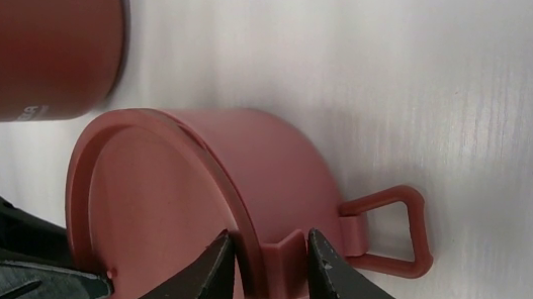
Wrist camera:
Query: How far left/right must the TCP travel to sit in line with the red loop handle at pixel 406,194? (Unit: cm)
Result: right by 5.5
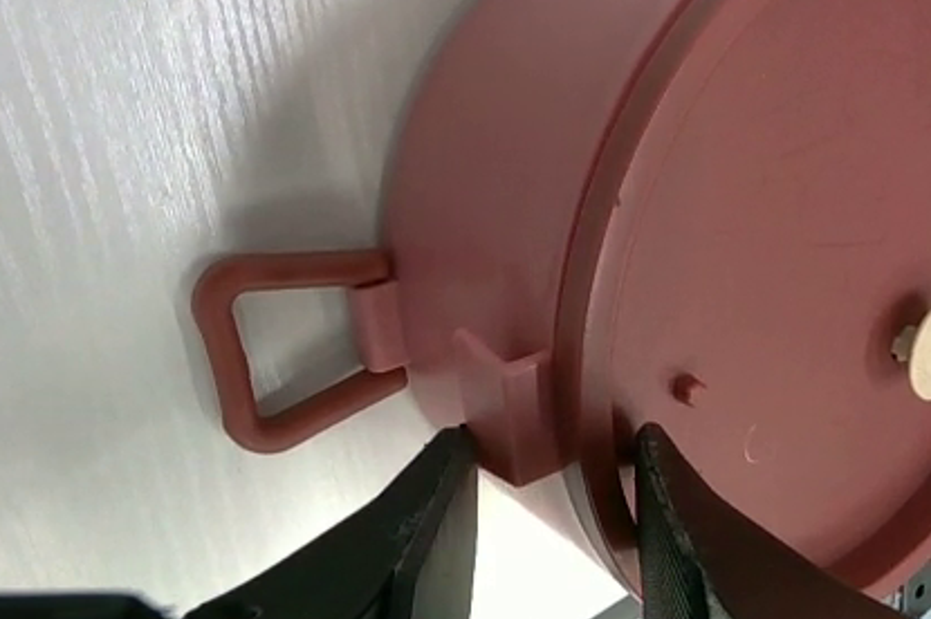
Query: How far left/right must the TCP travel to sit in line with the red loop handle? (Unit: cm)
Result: left by 5.7
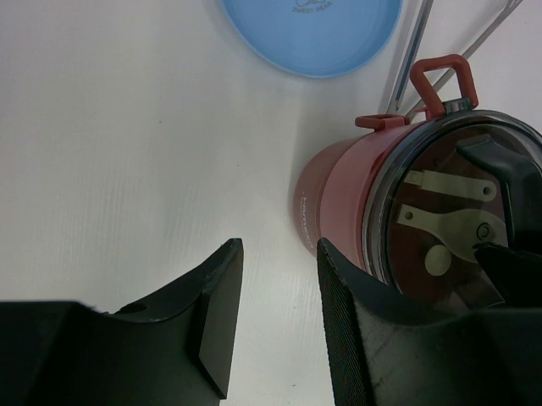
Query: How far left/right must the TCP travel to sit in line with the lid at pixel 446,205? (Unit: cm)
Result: right by 10.8
